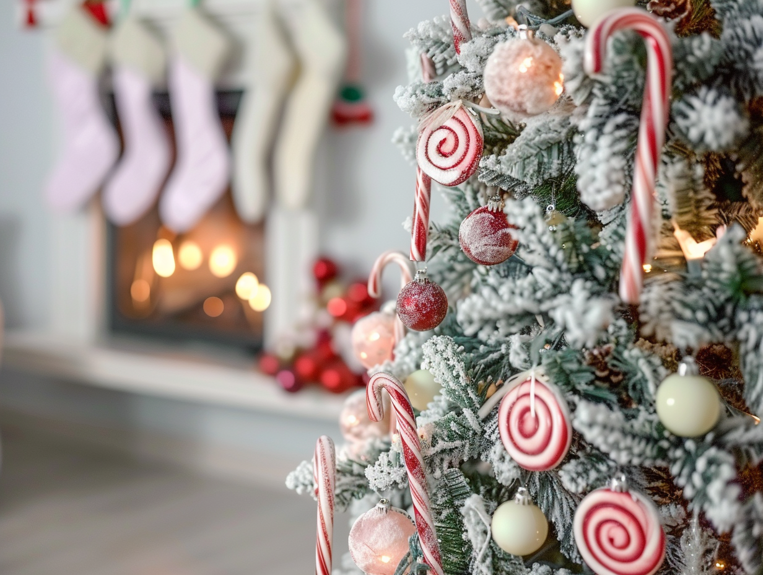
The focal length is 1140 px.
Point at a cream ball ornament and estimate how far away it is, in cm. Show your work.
Position in the image: (523, 77)
Edges: (514, 121), (531, 30)
Size in pixels = √((531 - 514)² + (121 - 30)²) = 93 px
Physical size ≈ 7.5 cm
Distance = focal length · physical size / size in pixels = 1140 · 7.5 / 93 = 91.9 cm
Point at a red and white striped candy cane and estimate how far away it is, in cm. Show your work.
Position in the image: (645, 131)
Edges: (638, 10), (638, 301)
Size in pixels = 301 - 10 = 291 px
Physical size ≈ 21.9 cm
Distance = focal length · physical size / size in pixels = 1140 · 21.9 / 291 = 85.8 cm
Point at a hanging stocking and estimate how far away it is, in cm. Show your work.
Position in the image: (196, 123)
Edges: (189, 228), (198, 12)
Size in pixels = √((198 - 189)² + (228 - 12)²) = 216 px
Physical size ≈ 41.7 cm
Distance = focal length · physical size / size in pixels = 1140 · 41.7 / 216 = 220.1 cm
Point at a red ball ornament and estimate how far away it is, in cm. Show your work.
Position in the image: (487, 234)
Edges: (487, 265), (490, 199)
Size in pixels = √((490 - 487)² + (265 - 199)²) = 66 px
Physical size ≈ 5.6 cm
Distance = focal length · physical size / size in pixels = 1140 · 5.6 / 66 = 96.7 cm
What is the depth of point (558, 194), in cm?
99.3
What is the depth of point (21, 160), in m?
2.655
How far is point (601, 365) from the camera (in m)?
0.953
